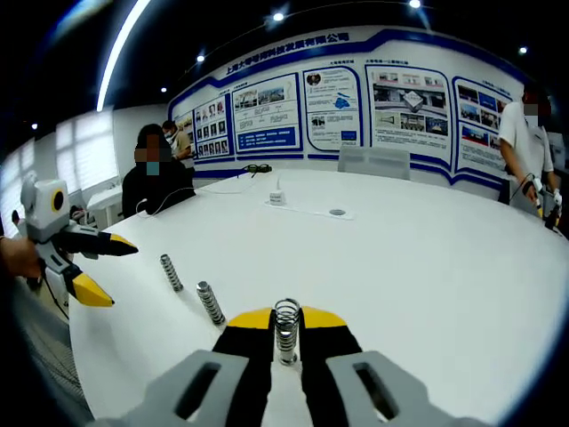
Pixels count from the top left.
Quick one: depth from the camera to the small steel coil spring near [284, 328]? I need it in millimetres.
108 millimetres
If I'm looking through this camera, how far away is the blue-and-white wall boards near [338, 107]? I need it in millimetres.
1801 millimetres
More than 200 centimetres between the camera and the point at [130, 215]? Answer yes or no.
no
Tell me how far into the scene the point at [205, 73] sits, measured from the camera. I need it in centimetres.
246.3 centimetres
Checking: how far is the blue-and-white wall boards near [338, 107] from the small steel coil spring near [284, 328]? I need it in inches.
88.4 inches
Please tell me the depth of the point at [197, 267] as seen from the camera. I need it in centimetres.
27.6 centimetres
